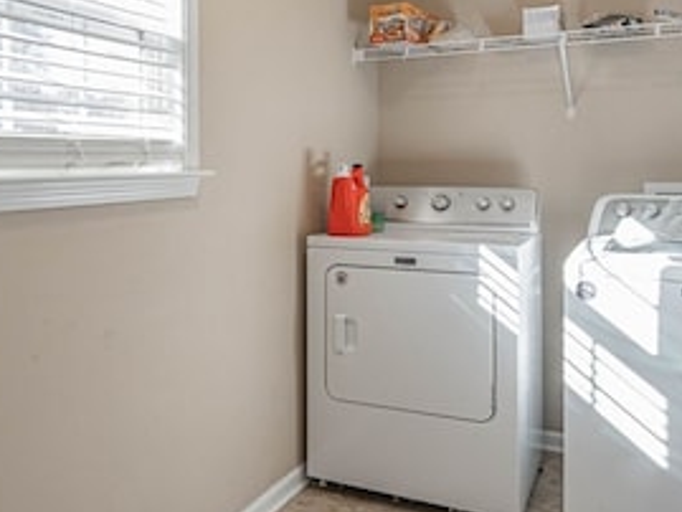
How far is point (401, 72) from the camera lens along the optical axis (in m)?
3.45

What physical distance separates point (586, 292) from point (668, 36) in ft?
4.02

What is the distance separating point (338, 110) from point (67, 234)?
5.42 feet

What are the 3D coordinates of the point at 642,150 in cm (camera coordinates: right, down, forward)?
(116, -44, 315)

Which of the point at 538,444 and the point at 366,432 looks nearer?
the point at 366,432

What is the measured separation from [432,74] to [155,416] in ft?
6.81

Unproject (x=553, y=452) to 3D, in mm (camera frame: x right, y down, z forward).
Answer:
(841, 792, 3414)

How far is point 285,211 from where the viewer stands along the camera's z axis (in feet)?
8.83

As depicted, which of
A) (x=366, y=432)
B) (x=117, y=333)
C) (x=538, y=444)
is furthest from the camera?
(x=538, y=444)

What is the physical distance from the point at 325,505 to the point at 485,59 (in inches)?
76.5

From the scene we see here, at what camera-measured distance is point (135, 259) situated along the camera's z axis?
1.89 metres

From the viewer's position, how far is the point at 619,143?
10.4 ft

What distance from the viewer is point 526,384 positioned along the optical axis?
2.76 m

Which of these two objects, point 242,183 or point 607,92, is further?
point 607,92

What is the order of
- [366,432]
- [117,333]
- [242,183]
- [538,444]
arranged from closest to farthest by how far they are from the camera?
1. [117,333]
2. [242,183]
3. [366,432]
4. [538,444]

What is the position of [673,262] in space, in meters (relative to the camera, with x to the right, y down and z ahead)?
(0.93, 0.00, 2.37)

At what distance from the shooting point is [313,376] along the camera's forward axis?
286 cm

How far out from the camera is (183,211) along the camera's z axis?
6.82 ft

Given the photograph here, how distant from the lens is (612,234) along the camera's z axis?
2.91 metres

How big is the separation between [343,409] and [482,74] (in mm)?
1561

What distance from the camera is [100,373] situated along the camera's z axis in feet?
5.88

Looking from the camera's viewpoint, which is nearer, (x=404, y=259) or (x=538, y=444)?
(x=404, y=259)

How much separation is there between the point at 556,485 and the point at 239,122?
1856mm
